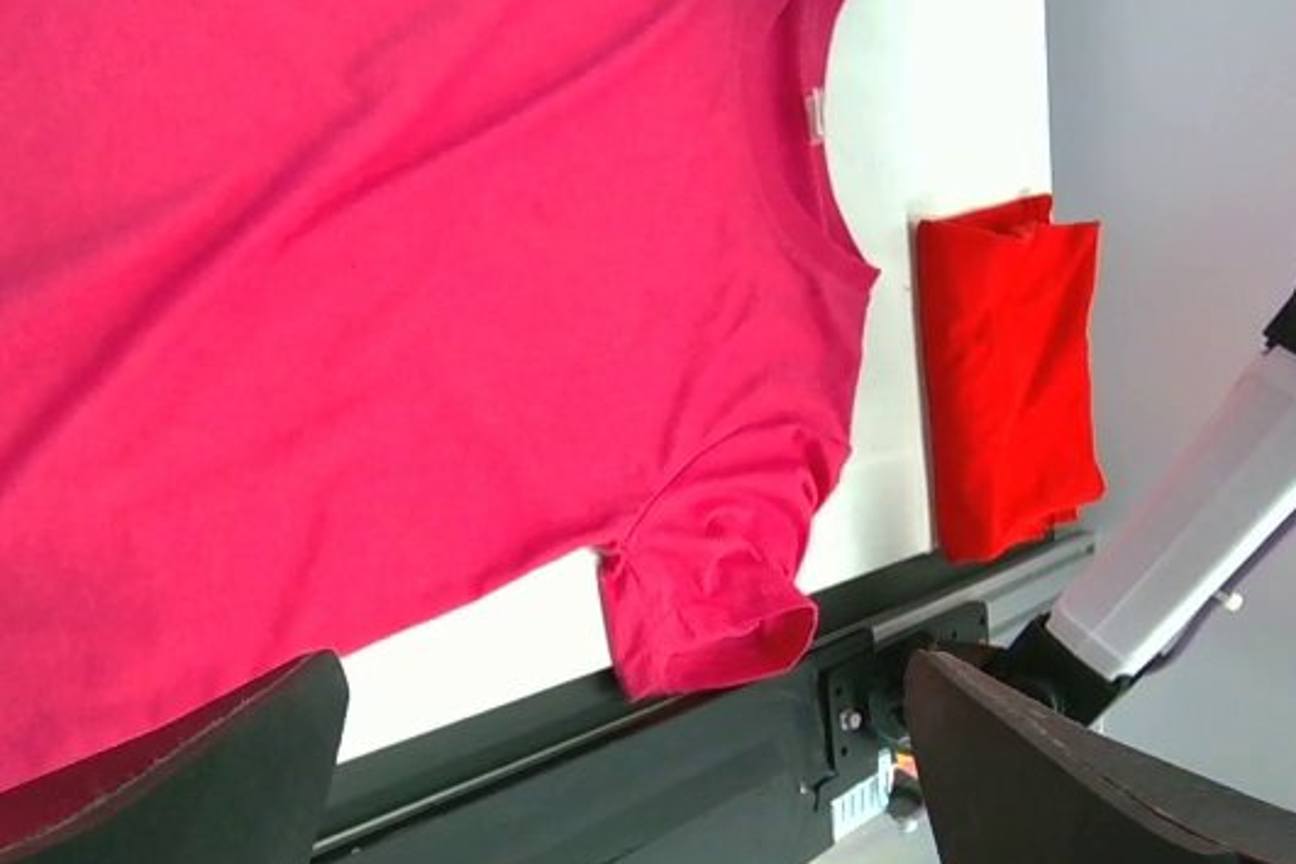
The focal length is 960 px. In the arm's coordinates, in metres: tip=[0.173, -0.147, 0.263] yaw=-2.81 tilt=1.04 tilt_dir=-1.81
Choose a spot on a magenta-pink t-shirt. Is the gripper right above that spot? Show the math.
Magenta-pink t-shirt: pixel (296, 298)
Spot straight below the gripper: (143, 571)
Offset right in the picture ≈ 0.057 m
Offset up in the picture ≈ 0.101 m
Picture right, in the arm's axes = (cos(yaw), sin(yaw)) = (cos(-2.81), sin(-2.81)) = (-0.946, -0.326)
Picture up, in the arm's axes = (-sin(yaw), cos(yaw)) = (0.326, -0.946)
Move = offset right × picture right + offset up × picture up = 0.057 × (-0.946, -0.326) + 0.101 × (0.326, -0.946) = (-0.021, -0.114) m
New position = tip + move = (0.173, -0.147) + (-0.021, -0.114) = (0.152, -0.261) m
Length of the move = √((-0.021)² + (-0.114)²) = 0.116 m
Lined up (within 0.02 m)? 0.116 ≥ 0.02, so no
